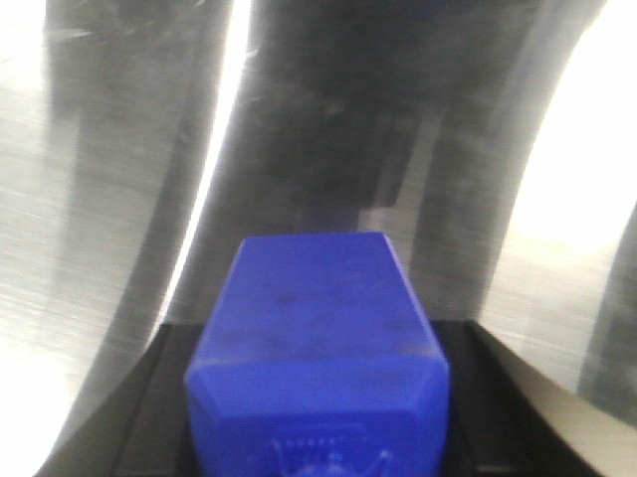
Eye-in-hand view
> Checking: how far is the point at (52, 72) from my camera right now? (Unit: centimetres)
21.2 cm
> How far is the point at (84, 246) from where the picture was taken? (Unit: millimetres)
213 mm
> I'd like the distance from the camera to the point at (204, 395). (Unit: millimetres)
70 mm
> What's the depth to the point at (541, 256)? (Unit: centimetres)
20.5 cm
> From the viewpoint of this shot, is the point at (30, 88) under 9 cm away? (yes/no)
no
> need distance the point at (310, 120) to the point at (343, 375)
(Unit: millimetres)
152 mm
